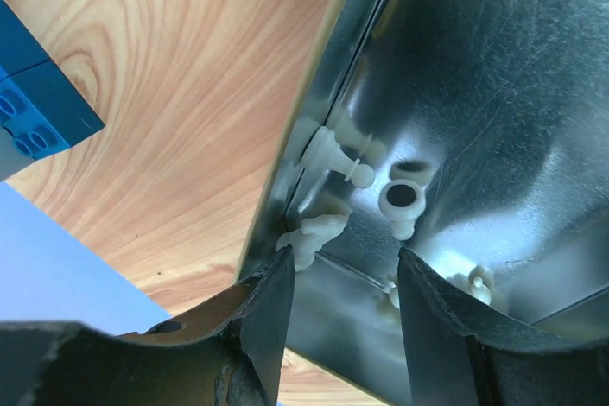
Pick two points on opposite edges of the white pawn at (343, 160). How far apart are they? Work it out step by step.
True size ≈ 2.7 cm
Edge pixels: (309, 144), (374, 176)
Apparent size = sqrt((374 - 309)^2 + (176 - 144)^2) = 72 px
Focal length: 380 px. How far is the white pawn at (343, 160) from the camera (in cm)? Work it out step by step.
Distance from the camera = focal length * true size / apparent size = 380 * 2.7 / 72 = 14.2 cm
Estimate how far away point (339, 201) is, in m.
0.157
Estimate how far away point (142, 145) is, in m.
0.171
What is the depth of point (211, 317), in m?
0.079
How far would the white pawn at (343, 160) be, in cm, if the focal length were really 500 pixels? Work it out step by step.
Distance from the camera = focal length * true size / apparent size = 500 * 2.7 / 72 = 18.8 cm
